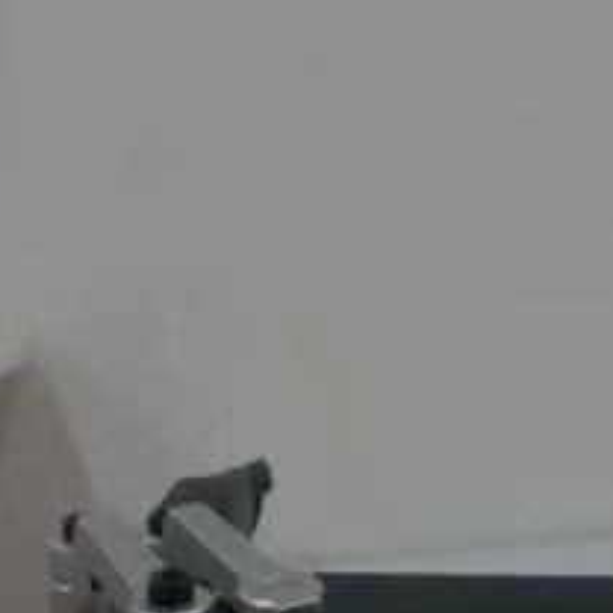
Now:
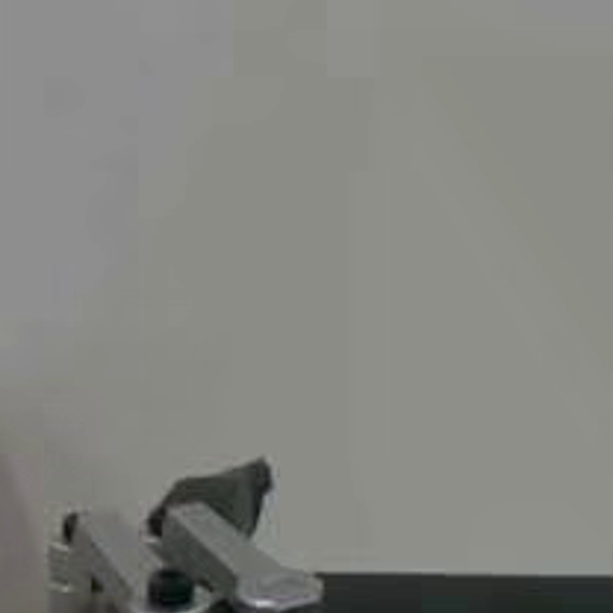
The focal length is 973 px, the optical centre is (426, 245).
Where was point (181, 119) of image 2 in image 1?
[230, 73]
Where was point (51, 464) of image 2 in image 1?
[106, 412]
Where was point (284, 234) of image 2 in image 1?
[332, 186]
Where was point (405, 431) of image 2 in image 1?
[451, 382]
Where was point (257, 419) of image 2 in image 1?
[306, 370]
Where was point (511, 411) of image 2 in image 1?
[557, 362]
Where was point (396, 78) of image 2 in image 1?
[443, 30]
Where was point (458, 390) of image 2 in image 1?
[504, 341]
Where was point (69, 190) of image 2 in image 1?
[121, 143]
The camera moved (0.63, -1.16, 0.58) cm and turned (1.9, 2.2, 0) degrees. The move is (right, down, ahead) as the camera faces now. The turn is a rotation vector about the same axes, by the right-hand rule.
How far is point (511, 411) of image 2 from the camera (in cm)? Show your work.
In image 1: (557, 362)
Lens distortion: small
Corrected for the turn = (557, 362) rotated by (-1.9, -2.2, 0) degrees = (520, 394)
Disparity in y = 394 - 411 = -17 px
Pixels from centre = 394 - 245 = 149 px
Depth = (focal length × move down - pixels from centre × move ahead) / disparity = (973 × (-1.16) - 149 × 0.58) / (-17) = (-1128.68 - 86.42) / (-17) = -1215.1 / (-17) = 71.5 cm
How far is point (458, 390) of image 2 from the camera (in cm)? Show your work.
In image 1: (504, 341)
Lens distortion: small
Corrected for the turn = (504, 341) rotated by (-1.9, -2.2, 0) degrees = (467, 373)
Disparity in y = 373 - 390 = -17 px
Pixels from centre = 373 - 245 = 128 px
Depth = (focal length × move down - pixels from centre × move ahead) / disparity = (973 × (-1.16) - 128 × 0.58) / (-17) = (-1128.68 - 74.24) / (-17) = -1202.92 / (-17) = 70.8 cm
